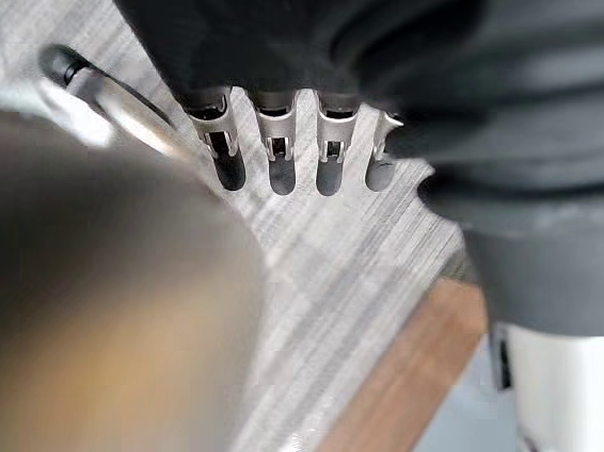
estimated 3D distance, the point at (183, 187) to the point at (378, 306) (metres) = 0.621
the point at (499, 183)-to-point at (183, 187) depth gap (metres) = 0.069
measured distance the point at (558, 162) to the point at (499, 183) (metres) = 0.008
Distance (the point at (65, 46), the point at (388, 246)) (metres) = 0.638
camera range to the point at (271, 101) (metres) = 0.118
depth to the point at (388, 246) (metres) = 0.670
